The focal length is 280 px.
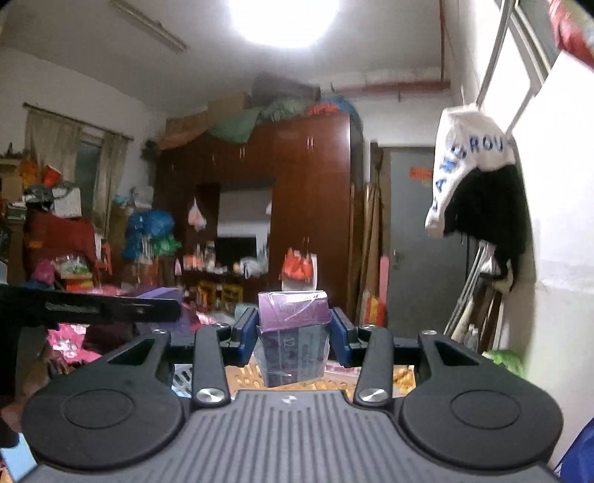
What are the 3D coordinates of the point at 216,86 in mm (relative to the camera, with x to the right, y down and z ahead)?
(-1048, -2184, 3145)

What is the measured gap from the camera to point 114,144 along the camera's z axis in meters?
3.10

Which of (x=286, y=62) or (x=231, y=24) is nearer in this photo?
(x=231, y=24)

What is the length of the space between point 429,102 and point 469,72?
1123 millimetres

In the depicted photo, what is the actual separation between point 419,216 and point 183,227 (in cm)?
256.8

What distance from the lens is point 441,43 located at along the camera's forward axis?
159.9 cm

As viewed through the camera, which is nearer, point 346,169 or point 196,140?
point 346,169

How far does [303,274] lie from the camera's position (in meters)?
2.38

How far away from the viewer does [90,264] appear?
8.363 ft

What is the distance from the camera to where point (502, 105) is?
0.95 meters

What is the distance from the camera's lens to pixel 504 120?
96.9 cm

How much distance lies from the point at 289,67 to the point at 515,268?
3.06m

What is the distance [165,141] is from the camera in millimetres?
3311

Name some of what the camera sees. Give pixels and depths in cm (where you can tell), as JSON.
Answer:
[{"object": "purple film-wrapped box", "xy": [293, 334]}, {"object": "brown wardrobe", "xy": [297, 208], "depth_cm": 251.2}, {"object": "laundry basket", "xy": [182, 375]}]

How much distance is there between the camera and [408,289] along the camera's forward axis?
2.38 m

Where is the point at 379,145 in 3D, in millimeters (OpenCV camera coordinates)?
(909, -1105, 2713)

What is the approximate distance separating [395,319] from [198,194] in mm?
2601
